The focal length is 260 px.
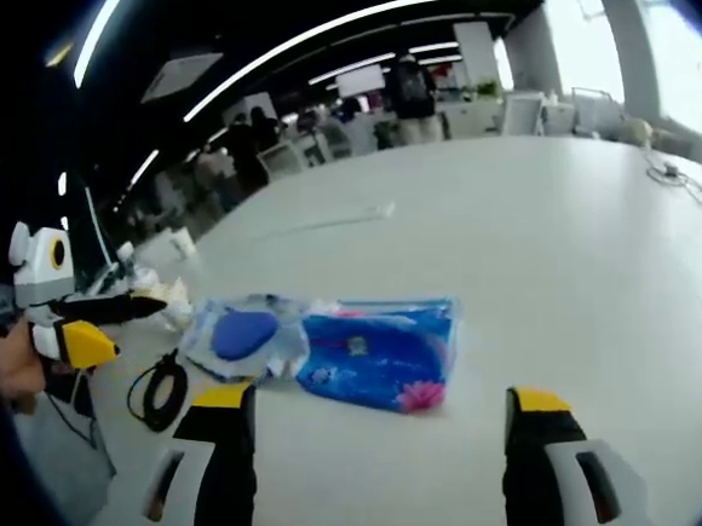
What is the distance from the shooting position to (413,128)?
2425mm

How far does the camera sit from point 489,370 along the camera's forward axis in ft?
0.529

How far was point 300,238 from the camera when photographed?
0.476 m

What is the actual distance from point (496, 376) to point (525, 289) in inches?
3.97

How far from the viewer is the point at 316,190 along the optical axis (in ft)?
2.406

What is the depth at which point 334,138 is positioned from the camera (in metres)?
3.227

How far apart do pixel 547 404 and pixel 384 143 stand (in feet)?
10.569

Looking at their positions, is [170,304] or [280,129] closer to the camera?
[170,304]

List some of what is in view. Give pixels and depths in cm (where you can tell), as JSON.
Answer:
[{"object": "long white strip", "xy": [341, 215], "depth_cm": 49.6}, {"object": "black cable coil", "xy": [162, 389]}]

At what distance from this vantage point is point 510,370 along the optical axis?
0.503 feet

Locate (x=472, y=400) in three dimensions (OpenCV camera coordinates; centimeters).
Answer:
(8.5, 9.8, 14.8)

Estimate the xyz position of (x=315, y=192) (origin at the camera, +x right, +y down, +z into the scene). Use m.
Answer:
(-0.104, -0.200, 0.710)

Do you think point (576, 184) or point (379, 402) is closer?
point (379, 402)

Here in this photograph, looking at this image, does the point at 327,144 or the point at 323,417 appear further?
the point at 327,144

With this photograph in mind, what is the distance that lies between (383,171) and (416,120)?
7.139ft

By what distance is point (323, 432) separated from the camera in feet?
0.546

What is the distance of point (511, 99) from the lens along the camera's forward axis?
0.975 metres

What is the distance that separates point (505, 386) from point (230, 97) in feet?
18.517
